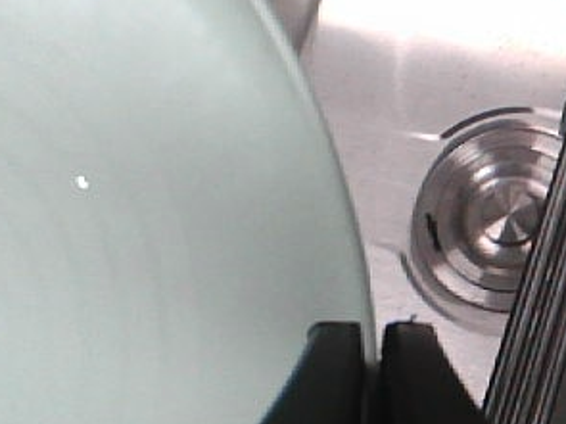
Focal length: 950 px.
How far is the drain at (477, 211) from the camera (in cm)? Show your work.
Physical size: about 12.2 cm
Endpoints: (444, 313), (510, 113)
Apparent size = sqrt((510 - 444)^2 + (313 - 113)^2) = 211 px
Distance from the camera = focal length * physical size / apparent size = 950 * 12.2 / 211 = 54.9 cm
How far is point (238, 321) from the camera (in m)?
0.137
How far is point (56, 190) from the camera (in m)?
0.147
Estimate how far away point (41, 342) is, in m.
0.146
